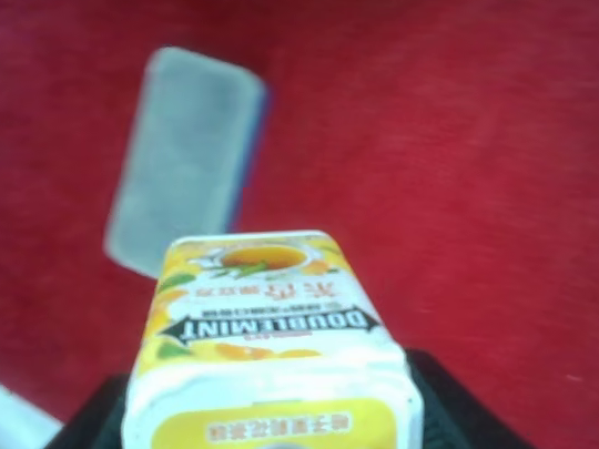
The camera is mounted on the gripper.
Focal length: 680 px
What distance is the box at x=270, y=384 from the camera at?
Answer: Somewhere near 9.6 cm.
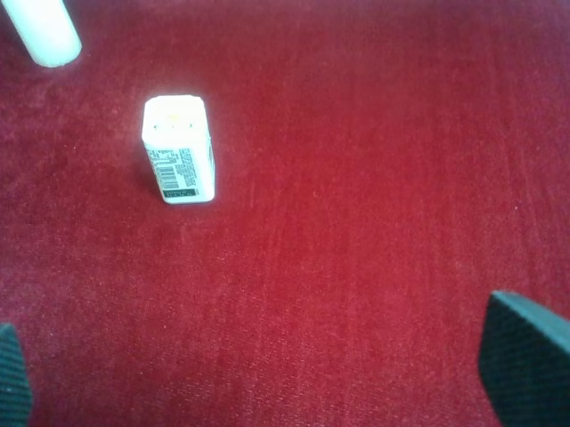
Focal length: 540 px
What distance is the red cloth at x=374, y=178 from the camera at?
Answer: Somewhere near 46.0 cm.
